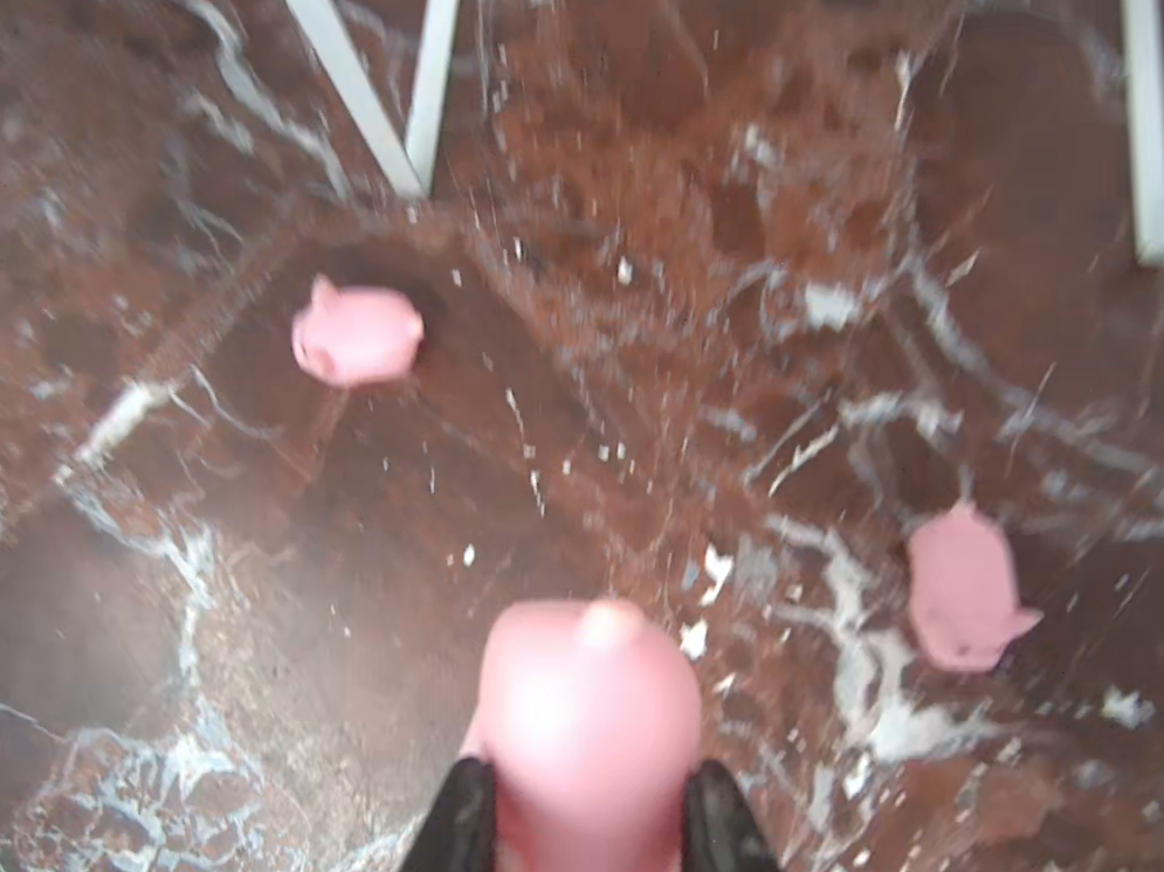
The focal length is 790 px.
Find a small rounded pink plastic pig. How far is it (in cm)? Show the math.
Position in the image: (355, 334)
Opposite edges: (292, 325), (417, 348)
Size in pixels = √((417 - 292)² + (348 - 325)²) = 127 px
Real size ≈ 4.5 cm
Depth = focal length · real size / size in pixels = 790 · 4.5 / 127 = 28.0 cm
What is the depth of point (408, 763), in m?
0.269
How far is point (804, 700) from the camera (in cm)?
26.8
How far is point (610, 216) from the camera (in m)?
0.311
